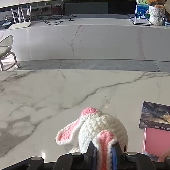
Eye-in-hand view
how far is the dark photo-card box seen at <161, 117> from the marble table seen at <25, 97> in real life approx. 12.1 inches
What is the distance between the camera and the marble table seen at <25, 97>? approx. 16.9 inches
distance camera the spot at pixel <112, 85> approx. 18.0 inches
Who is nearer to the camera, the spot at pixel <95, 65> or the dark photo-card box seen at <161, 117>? the dark photo-card box seen at <161, 117>
